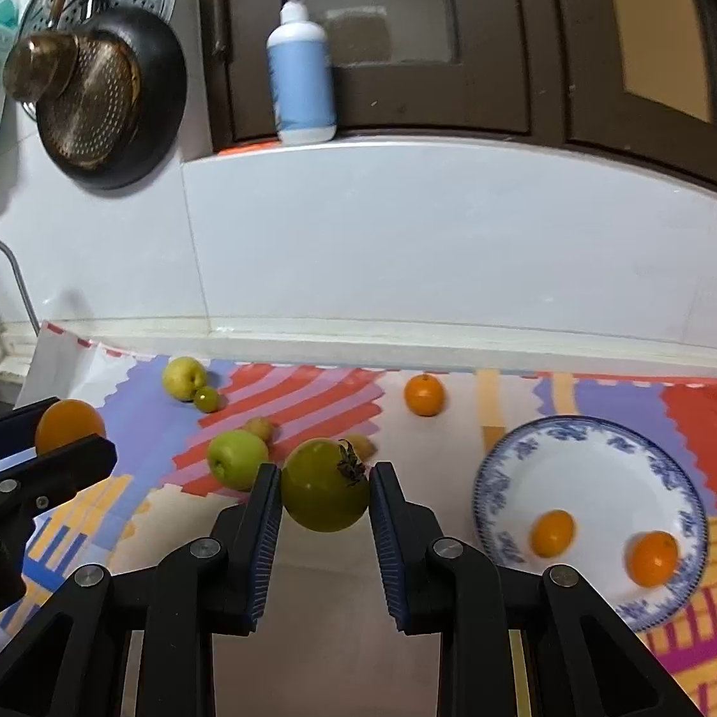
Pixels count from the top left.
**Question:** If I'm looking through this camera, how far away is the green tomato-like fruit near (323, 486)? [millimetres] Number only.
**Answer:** 105

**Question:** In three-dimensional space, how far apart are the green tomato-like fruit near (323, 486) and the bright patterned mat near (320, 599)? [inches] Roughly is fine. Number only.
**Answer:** 6

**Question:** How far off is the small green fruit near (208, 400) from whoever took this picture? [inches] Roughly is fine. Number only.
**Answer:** 15

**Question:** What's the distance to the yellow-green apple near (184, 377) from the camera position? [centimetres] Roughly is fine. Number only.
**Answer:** 40

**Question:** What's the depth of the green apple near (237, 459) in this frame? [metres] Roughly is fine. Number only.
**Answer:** 0.29

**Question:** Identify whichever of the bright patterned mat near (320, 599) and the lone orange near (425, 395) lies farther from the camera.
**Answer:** lone orange

